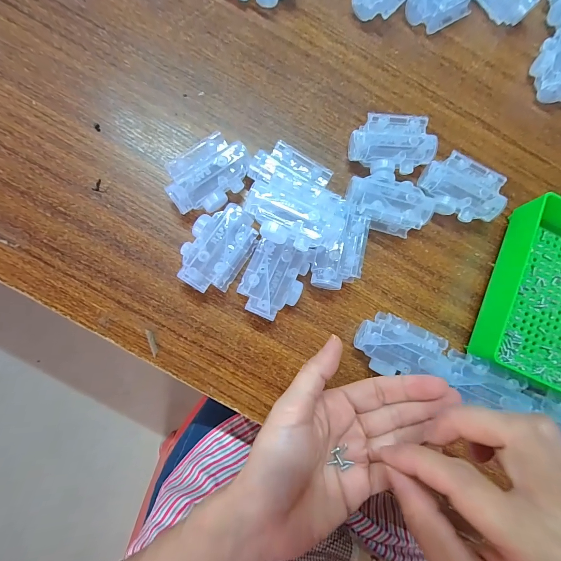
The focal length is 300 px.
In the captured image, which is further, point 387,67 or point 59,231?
point 387,67

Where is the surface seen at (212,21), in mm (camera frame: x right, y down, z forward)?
(-61, -233, 270)

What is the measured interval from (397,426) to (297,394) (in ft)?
0.25

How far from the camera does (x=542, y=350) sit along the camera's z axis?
25.4cm

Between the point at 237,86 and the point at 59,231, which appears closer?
the point at 59,231

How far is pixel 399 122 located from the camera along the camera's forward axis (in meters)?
0.25

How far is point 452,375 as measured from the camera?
9.05 inches

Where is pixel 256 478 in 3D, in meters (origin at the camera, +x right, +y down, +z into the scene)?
(-0.013, 0.111, 0.167)

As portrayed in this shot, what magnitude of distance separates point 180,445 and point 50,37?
0.44 meters

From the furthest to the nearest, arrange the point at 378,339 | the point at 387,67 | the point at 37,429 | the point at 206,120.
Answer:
the point at 37,429 → the point at 387,67 → the point at 206,120 → the point at 378,339

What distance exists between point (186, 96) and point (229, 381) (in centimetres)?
24.3

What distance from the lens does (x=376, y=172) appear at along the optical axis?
0.26 m

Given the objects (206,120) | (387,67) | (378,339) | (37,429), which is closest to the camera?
(378,339)

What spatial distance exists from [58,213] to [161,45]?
16.9 cm

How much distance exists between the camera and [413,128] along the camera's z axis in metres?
0.25

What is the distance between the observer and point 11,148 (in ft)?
0.77

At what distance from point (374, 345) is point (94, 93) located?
0.30m

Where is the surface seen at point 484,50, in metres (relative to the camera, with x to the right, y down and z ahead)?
(0.203, -0.229, 0.299)

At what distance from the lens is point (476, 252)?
10.74 inches

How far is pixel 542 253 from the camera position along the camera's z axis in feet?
0.87

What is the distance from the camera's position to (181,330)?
236 millimetres

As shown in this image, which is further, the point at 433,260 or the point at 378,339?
the point at 433,260

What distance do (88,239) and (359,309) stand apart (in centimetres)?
22.7
